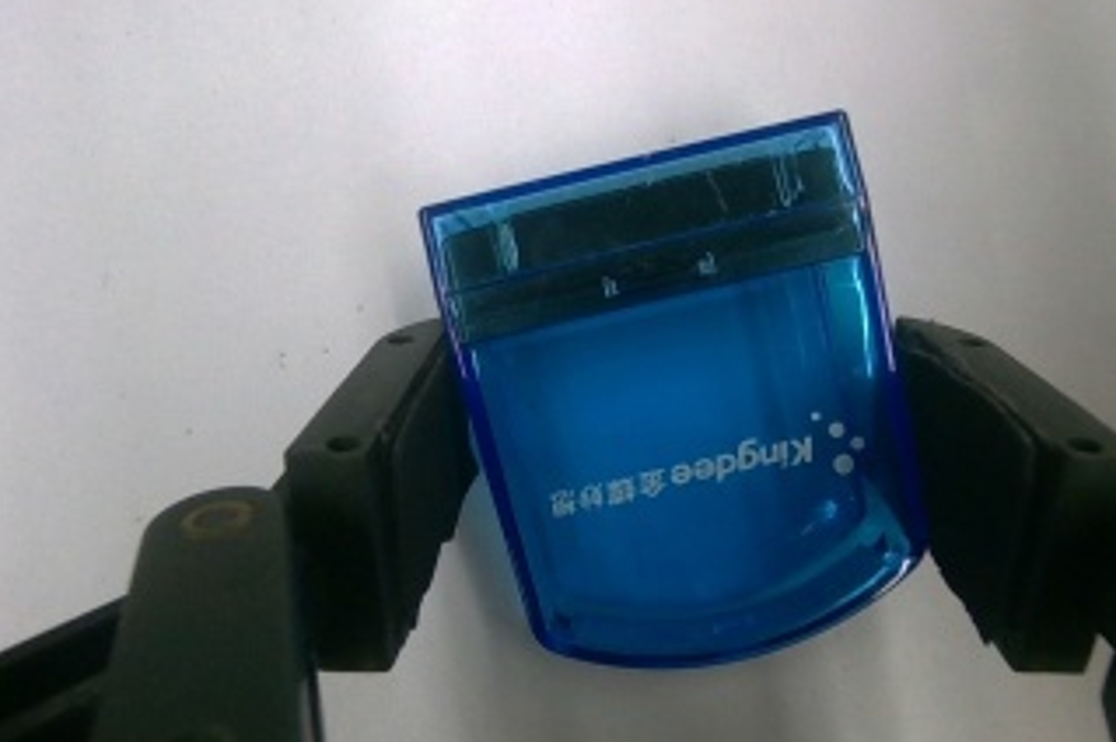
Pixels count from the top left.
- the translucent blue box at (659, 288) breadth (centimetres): 4.4
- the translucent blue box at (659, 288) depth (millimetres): 78
